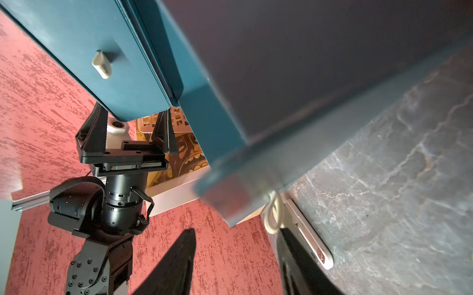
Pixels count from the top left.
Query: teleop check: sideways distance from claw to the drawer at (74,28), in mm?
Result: 131 millimeters to the left.
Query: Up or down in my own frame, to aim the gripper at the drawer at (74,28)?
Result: Up.
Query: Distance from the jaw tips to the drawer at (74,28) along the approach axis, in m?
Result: Approximately 0.096 meters.
